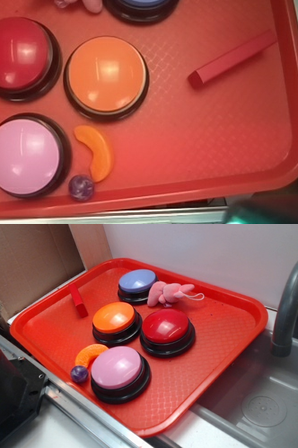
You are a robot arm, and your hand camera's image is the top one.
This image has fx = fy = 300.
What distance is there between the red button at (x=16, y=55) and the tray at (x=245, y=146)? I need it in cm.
About 25cm, straight-line.
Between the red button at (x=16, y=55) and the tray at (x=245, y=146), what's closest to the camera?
The red button is nearer.
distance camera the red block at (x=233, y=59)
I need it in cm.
Roughly 31cm from the viewpoint.
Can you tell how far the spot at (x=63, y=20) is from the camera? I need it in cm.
Approximately 32cm.
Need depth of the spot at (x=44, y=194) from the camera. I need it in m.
I'd estimate 0.29m.
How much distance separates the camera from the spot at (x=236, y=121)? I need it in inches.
Somewhere near 13in.
